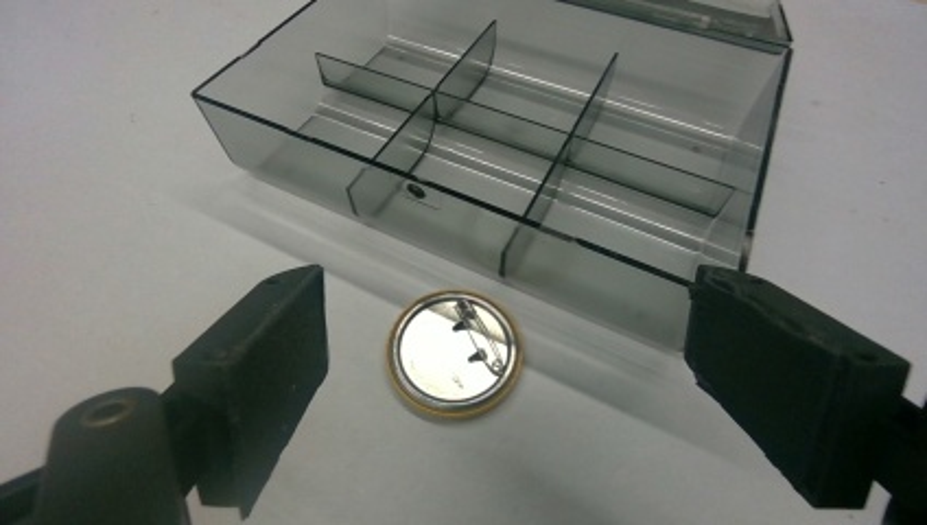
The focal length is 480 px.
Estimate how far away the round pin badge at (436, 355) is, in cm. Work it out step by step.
Actual span ≈ 4.3 cm
Edges: (388, 355), (521, 355)
Apparent span = 521 − 388 = 133 px
Distance from the camera = focal length × actual span / apparent span = 480 × 4.3 / 133 = 15.5 cm
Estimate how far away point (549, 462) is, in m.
0.138
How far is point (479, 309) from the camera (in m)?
0.163
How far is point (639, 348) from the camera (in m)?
0.156
